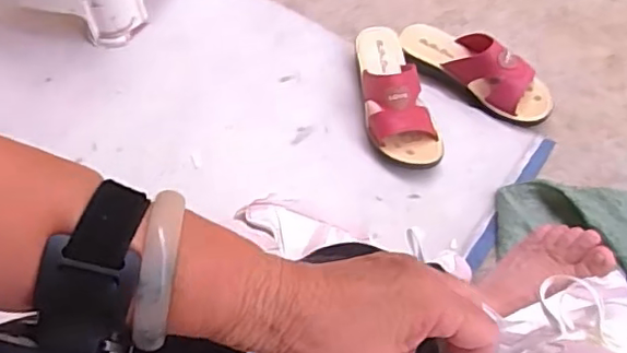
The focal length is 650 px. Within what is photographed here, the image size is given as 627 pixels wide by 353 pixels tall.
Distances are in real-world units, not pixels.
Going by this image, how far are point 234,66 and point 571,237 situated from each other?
1.661 ft

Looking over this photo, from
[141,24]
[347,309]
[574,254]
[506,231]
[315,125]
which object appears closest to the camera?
[347,309]

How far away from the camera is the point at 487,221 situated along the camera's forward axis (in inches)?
32.33

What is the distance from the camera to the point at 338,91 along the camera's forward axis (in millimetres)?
908

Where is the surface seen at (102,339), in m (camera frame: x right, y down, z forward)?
(-0.087, 0.067, 0.266)

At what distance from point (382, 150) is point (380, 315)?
0.595 m

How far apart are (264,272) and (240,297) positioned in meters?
0.015

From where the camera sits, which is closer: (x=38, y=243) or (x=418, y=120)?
(x=38, y=243)

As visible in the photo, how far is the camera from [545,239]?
0.696 meters

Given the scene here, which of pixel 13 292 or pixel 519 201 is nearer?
pixel 13 292

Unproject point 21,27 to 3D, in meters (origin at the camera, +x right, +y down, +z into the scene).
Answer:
(-0.460, -0.234, 1.012)

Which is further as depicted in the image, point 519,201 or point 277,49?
point 277,49

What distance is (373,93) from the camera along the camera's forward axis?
2.764 feet

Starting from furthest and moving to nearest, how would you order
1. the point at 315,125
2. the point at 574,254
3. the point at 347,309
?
the point at 315,125 → the point at 574,254 → the point at 347,309

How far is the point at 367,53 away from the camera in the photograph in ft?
3.014

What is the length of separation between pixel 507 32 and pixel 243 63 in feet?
1.328

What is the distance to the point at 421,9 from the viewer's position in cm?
100.0

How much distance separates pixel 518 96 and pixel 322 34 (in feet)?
0.956

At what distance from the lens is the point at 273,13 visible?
980mm

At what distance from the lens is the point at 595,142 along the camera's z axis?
88.6cm

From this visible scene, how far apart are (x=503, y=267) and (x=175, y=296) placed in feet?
1.763

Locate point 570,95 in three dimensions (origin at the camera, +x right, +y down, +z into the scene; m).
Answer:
(0.362, -0.114, 0.926)

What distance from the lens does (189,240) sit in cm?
26.3
